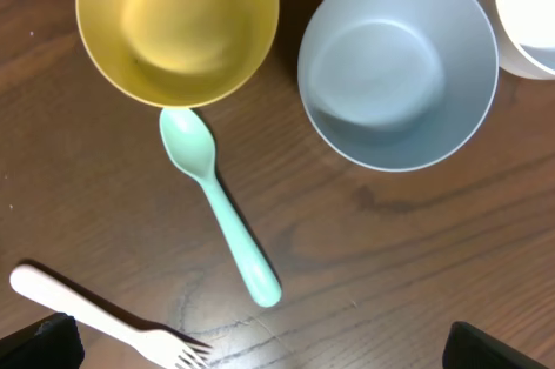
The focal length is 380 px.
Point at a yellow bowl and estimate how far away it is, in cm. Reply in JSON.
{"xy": [178, 51], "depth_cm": 26.7}
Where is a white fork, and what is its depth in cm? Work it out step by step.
Pixel: (159, 346)
Endpoints: (12, 270), (206, 367)
Apparent span = √((206 − 12)² + (367 − 270)²) = 217 px
True span ≈ 16.0 cm
Distance from the camera = focal length × true span ÷ apparent span = 380 × 16.0 ÷ 217 = 28.0 cm
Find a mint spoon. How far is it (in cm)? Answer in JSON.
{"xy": [185, 134], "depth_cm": 26.6}
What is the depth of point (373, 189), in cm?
28.0
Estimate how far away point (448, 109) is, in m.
0.256
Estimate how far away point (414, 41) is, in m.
0.267
